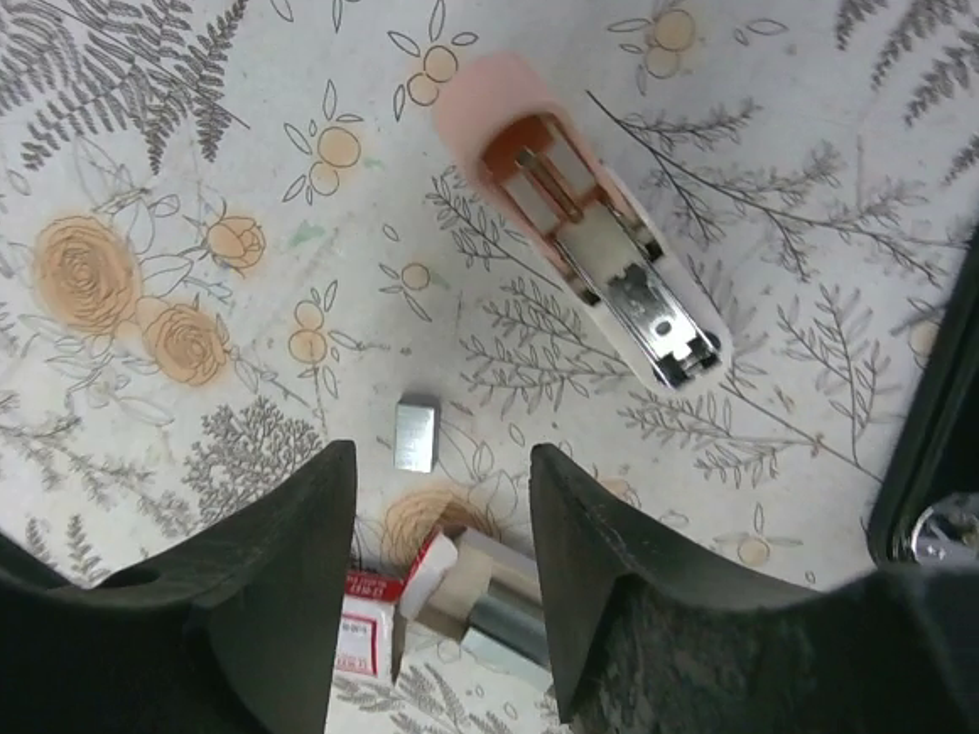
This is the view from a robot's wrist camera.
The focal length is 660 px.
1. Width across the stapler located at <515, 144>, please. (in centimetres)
2.5 cm
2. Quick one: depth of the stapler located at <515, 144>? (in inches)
4.7 in
